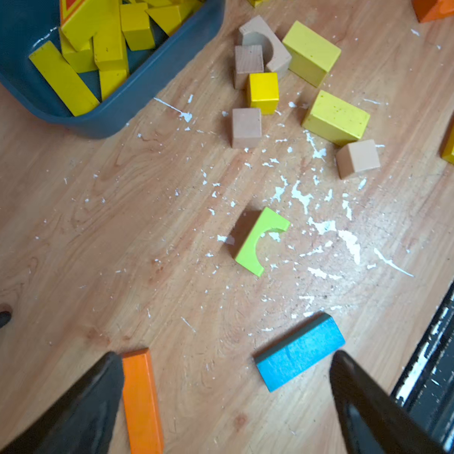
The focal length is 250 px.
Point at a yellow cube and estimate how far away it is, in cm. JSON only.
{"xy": [262, 92], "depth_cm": 26.7}
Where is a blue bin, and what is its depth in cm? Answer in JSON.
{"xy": [7, 29], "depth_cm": 26.0}
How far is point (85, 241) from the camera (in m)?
0.274
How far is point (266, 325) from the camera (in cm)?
27.0
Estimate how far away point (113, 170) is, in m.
0.283
